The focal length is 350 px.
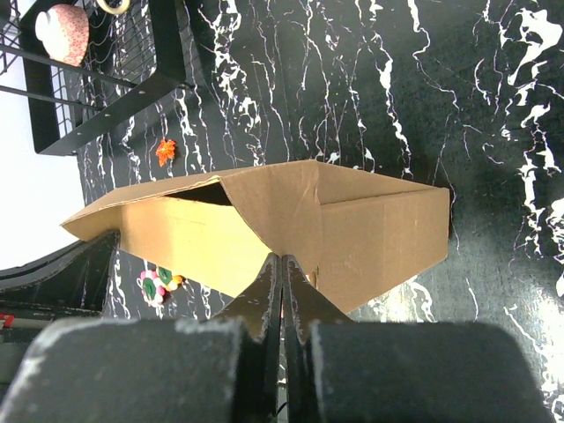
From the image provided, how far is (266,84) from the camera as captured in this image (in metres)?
0.438

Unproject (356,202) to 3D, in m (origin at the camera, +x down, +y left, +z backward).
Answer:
(-0.008, -0.041, -0.201)

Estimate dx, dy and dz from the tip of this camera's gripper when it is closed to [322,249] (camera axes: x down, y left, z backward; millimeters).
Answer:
(-1, -21, -30)

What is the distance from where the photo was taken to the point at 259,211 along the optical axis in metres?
0.140

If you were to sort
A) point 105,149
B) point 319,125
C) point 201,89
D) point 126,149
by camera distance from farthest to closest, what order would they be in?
point 105,149, point 126,149, point 201,89, point 319,125

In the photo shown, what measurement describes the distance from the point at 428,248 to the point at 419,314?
10.0 cm

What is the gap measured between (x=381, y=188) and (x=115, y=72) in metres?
0.618

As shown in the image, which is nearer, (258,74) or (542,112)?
(542,112)

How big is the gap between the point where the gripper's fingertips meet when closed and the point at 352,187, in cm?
7.5

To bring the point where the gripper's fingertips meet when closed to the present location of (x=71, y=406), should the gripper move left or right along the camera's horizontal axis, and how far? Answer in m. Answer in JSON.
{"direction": "left", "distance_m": 0.017}

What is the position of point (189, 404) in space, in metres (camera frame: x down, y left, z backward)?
(0.016, 0.008, -0.029)

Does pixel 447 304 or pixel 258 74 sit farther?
pixel 258 74

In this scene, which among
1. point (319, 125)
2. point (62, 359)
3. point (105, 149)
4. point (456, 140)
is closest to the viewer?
point (62, 359)

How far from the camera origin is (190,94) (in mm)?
526

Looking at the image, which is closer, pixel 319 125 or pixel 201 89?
pixel 319 125

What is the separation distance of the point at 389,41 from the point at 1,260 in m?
0.791

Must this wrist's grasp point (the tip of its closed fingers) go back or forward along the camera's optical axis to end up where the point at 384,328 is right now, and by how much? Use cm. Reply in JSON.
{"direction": "back", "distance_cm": 11.6}

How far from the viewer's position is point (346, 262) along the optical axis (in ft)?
0.645

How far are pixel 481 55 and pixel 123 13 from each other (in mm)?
595

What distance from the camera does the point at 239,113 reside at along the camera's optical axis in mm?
470

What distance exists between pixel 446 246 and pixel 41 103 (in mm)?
803

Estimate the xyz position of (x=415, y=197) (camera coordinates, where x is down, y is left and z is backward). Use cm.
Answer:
(-1.3, -9.7, -25.8)

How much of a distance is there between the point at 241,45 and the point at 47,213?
587mm

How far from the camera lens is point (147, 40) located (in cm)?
57.6

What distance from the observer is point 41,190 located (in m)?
0.739

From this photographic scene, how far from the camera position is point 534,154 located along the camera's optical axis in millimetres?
282

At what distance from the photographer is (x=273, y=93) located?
1.420 feet
